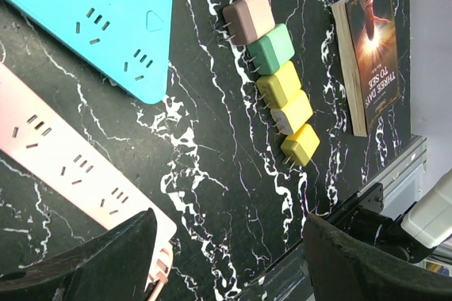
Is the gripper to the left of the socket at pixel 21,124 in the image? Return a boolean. False
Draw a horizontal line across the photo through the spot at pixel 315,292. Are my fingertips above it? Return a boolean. True
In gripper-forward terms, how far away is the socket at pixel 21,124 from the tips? Approx. 3.3in
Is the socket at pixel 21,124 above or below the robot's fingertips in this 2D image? Above
